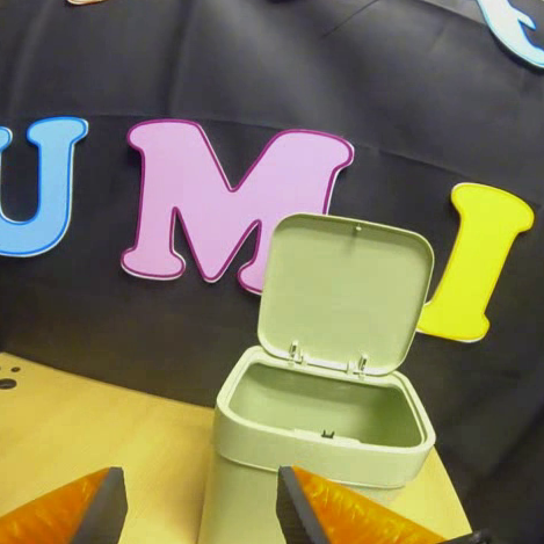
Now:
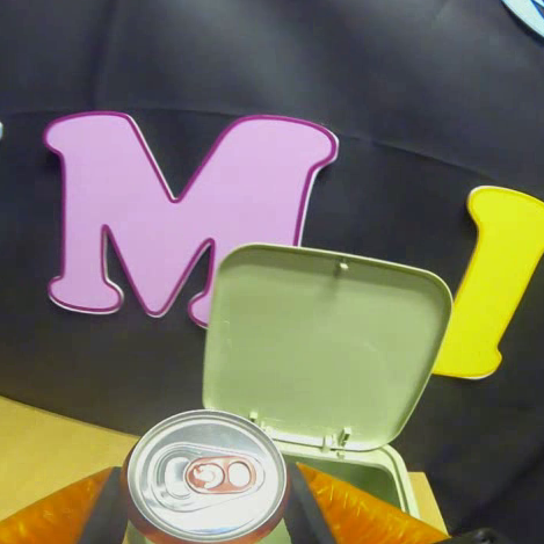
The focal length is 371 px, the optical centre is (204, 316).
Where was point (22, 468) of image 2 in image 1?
[75, 421]
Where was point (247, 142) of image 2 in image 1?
[287, 149]
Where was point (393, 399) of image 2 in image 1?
[398, 329]
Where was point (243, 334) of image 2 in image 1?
[286, 279]
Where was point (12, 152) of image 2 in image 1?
[93, 146]
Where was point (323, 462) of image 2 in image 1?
[348, 383]
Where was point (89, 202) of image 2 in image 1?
[163, 189]
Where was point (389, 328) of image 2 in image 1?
[392, 276]
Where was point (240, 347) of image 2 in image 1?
[284, 289]
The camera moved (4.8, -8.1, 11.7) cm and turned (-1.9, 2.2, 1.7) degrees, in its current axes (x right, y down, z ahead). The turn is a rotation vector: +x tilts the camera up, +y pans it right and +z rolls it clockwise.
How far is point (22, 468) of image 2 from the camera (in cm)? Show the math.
In image 1: (75, 421)
Lens distortion: too large to triangulate
Depth ≈ 53.2 cm
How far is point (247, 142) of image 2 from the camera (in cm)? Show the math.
In image 1: (287, 149)
Lens distortion: too large to triangulate
Depth ≈ 36.2 cm
